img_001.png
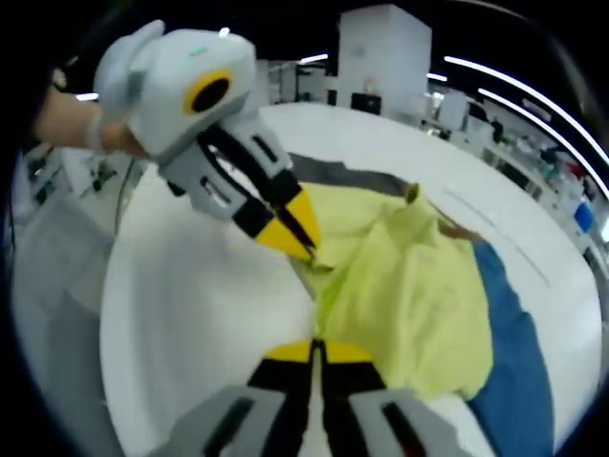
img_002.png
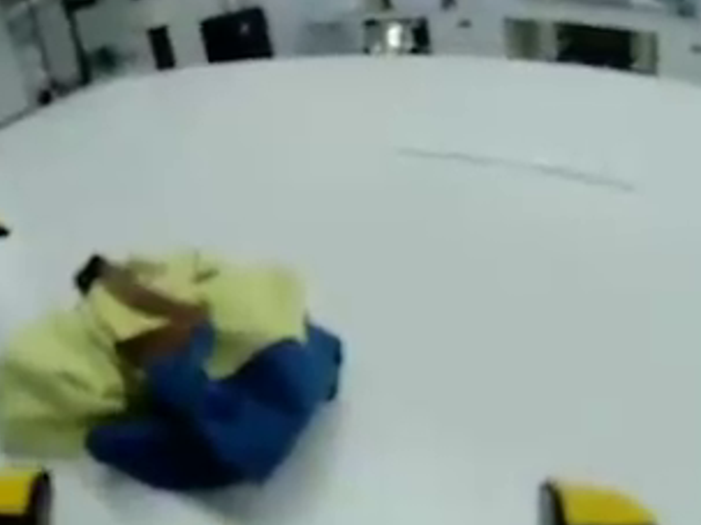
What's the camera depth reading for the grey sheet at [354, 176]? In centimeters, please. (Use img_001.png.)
Approximately 30.8 cm.
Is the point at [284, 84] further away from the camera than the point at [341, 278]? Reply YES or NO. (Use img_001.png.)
YES.
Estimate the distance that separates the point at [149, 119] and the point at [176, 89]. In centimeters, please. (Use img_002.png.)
Approximately 33.4 cm.
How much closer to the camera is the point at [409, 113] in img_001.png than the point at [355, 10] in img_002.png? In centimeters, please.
61.1 cm.
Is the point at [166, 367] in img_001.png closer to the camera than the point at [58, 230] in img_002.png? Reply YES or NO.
YES.
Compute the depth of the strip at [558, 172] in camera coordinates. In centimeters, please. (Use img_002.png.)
Approximately 49.4 cm.
